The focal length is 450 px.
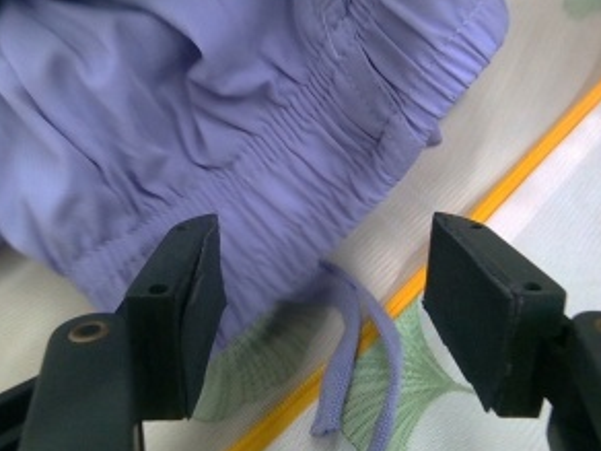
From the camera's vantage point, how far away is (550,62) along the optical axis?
0.192 m

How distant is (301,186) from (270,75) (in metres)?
0.041

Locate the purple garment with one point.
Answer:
(186, 108)

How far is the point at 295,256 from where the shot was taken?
0.457 feet

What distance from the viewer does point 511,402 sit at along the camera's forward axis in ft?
0.246

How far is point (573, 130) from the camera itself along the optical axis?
0.183 meters

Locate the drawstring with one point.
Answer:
(340,367)

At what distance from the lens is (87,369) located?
2.37 inches

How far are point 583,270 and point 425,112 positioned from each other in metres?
0.082

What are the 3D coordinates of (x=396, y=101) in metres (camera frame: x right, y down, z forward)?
(0.030, -0.039, 0.143)

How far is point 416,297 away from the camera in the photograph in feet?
0.502

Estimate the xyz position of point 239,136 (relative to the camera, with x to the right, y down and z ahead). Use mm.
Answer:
(-22, -31, 158)

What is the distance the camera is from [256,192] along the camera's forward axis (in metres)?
0.149

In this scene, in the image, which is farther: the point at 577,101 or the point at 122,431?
the point at 577,101

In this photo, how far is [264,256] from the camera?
138 millimetres

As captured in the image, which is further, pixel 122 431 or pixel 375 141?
pixel 375 141

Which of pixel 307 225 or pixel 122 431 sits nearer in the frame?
pixel 122 431

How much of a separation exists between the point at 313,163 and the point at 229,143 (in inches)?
1.22
